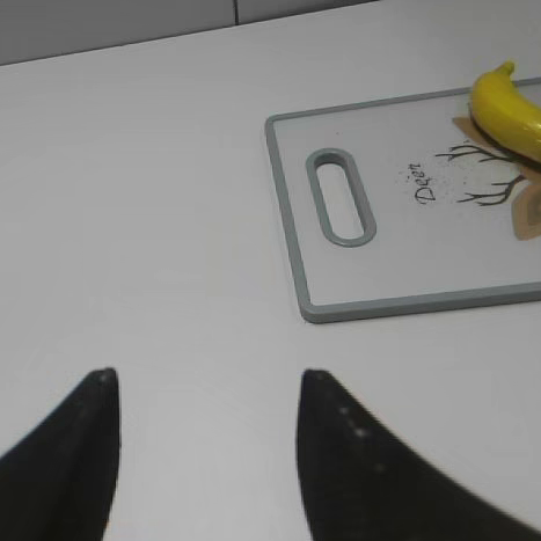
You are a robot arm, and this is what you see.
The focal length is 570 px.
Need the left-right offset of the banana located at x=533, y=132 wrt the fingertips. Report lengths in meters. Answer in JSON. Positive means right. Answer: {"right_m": 0.24}
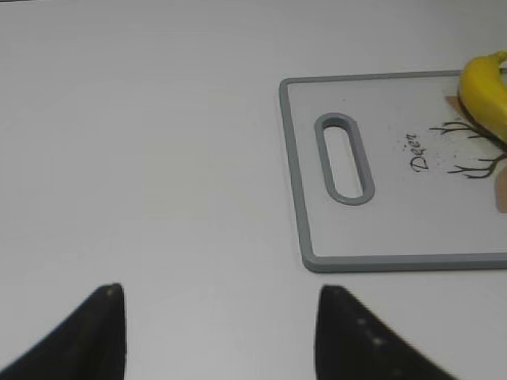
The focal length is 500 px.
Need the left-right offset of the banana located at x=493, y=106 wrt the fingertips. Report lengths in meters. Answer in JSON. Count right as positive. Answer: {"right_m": 0.24}
